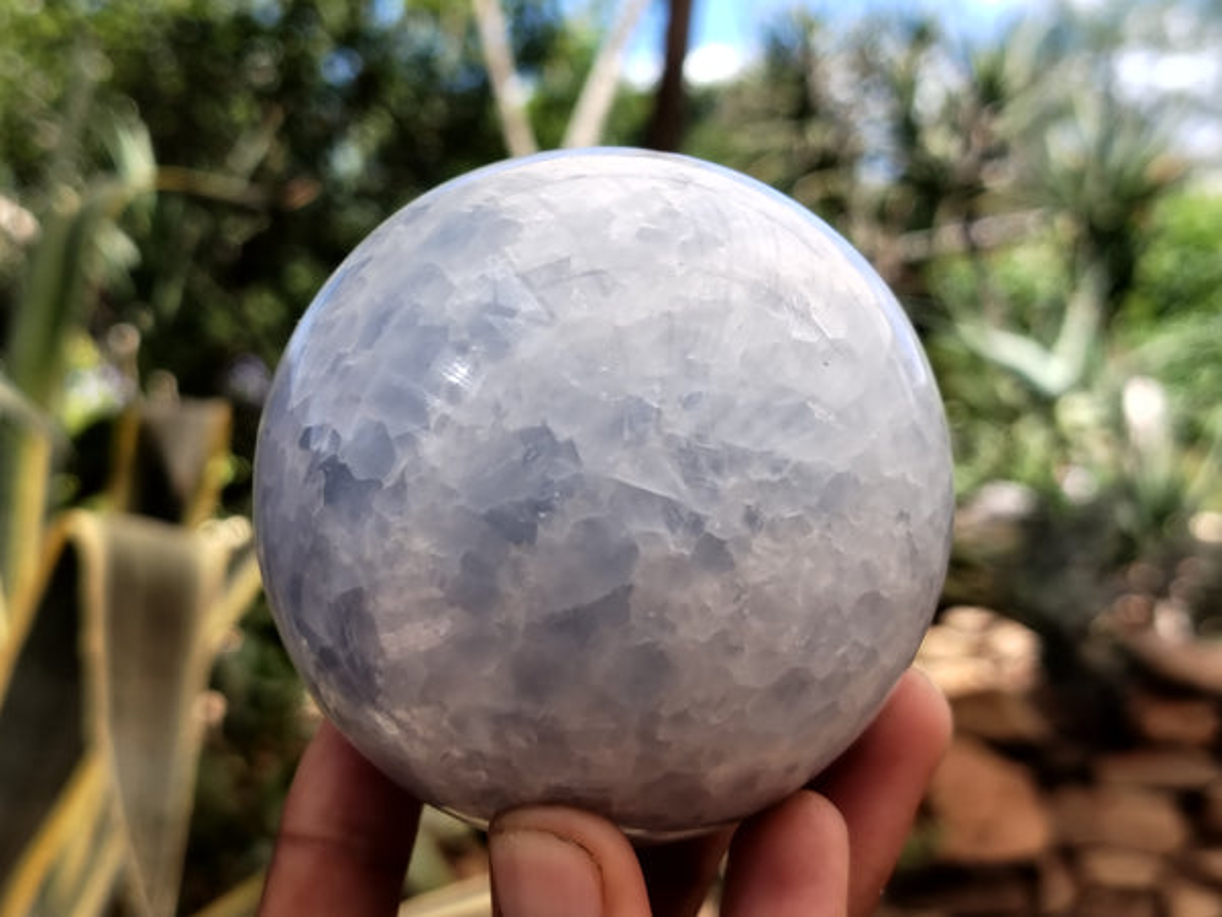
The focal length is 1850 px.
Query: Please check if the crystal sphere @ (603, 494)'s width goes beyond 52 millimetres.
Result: Yes.
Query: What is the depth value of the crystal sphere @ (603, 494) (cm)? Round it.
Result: ~22 centimetres.
